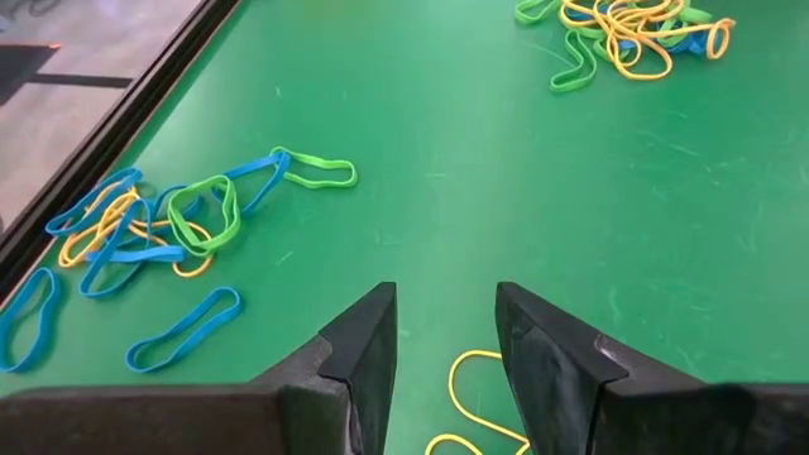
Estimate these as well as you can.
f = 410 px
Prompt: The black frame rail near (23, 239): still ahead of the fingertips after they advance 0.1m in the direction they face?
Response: yes

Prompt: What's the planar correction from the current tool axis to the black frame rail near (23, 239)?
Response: It's 305mm to the left and 56mm down.

